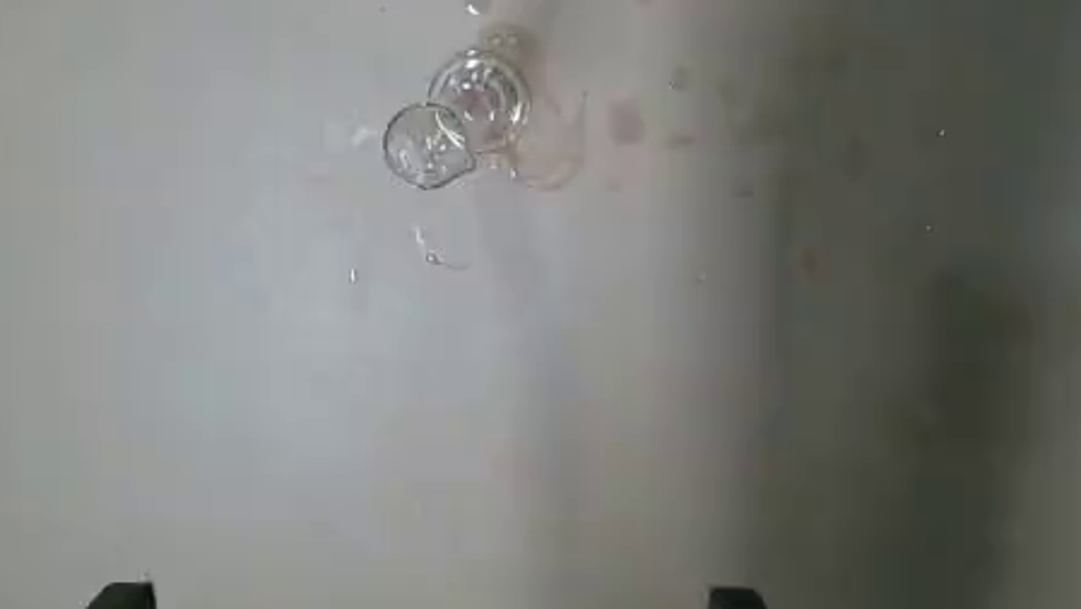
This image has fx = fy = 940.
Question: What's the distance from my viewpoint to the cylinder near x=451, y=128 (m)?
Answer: 0.556 metres

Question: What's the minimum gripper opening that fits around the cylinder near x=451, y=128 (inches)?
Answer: 2.2 inches

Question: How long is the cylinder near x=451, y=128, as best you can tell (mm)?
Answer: 94 millimetres

